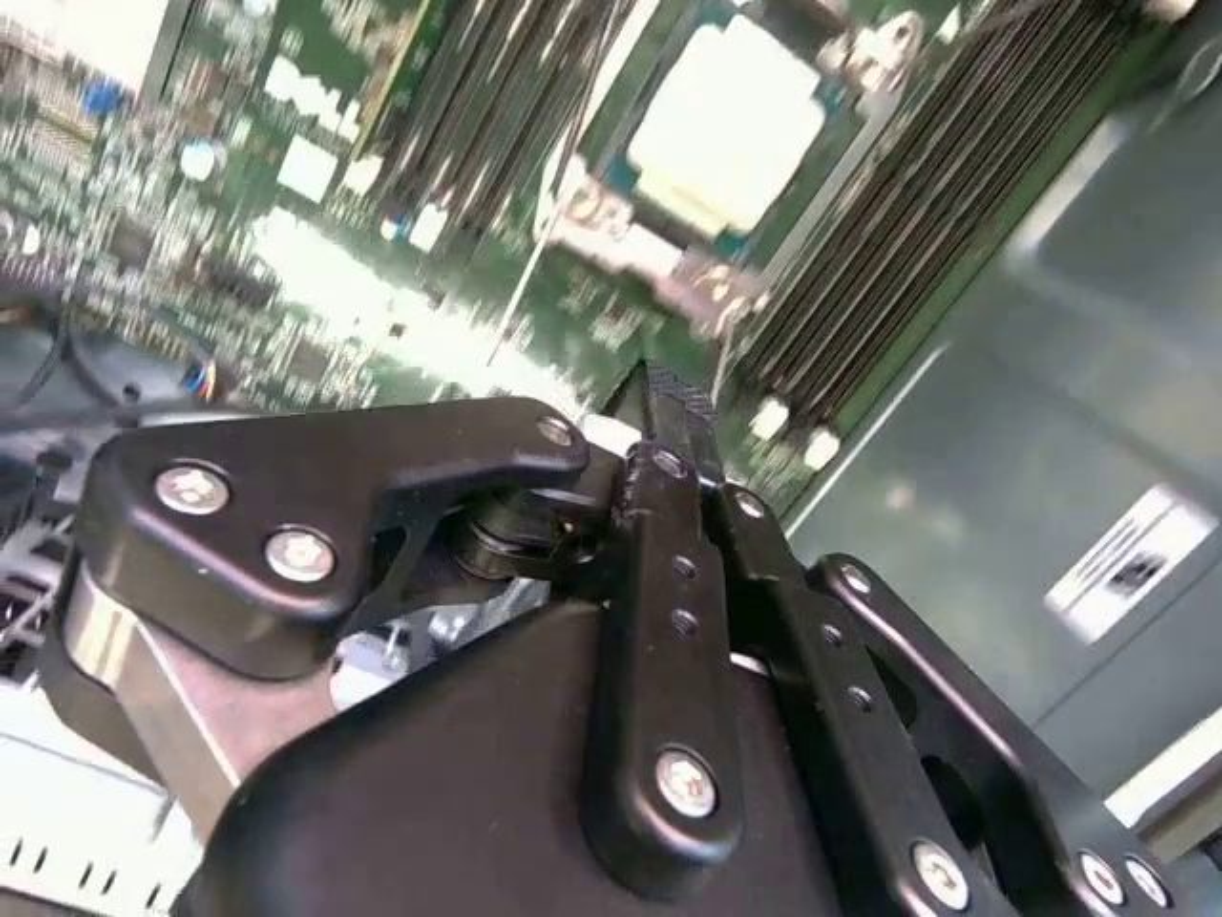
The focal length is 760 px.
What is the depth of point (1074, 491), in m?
0.169
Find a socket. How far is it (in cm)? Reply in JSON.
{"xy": [615, 205], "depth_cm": 21.8}
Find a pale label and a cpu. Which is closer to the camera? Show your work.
Pale label: pixel (1127, 556), depth ≈ 14.9 cm
Cpu: pixel (734, 125), depth ≈ 20.7 cm
Depths: 14.9 < 20.7
Answer: pale label
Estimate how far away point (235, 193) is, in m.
0.217
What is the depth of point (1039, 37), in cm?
20.7
